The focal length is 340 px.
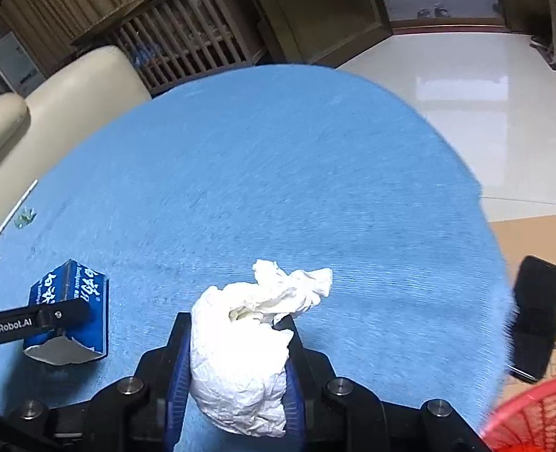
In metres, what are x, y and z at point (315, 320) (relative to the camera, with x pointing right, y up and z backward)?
(0.025, -0.061, -0.210)

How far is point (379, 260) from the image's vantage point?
22.3 centimetres

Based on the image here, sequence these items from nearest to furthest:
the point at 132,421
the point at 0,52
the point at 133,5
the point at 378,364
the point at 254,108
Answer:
the point at 132,421 → the point at 378,364 → the point at 254,108 → the point at 133,5 → the point at 0,52

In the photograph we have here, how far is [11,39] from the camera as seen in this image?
2680mm

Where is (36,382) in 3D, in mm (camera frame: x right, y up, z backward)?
(-240, -162, -247)

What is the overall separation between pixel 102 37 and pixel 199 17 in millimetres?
922

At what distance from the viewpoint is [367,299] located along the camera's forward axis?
0.682 ft

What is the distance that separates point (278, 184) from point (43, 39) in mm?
4116

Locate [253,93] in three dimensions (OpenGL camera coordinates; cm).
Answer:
(-3.5, 20.8, -49.9)

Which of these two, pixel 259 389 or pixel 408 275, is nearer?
pixel 259 389

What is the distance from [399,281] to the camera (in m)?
0.207

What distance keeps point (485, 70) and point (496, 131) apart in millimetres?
618

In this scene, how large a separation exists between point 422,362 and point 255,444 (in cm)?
10.6

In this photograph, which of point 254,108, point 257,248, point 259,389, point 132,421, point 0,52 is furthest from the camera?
point 0,52

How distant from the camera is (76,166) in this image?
61.3 cm

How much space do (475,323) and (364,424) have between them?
0.477 ft

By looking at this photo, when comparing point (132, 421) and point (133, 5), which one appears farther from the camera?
point (133, 5)

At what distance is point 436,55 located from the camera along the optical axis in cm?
172.6

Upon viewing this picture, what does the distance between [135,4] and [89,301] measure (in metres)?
2.378

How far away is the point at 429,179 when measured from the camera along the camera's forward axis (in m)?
0.254

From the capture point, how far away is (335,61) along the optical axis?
195.2cm

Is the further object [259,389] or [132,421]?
[259,389]

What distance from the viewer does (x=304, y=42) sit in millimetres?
1791
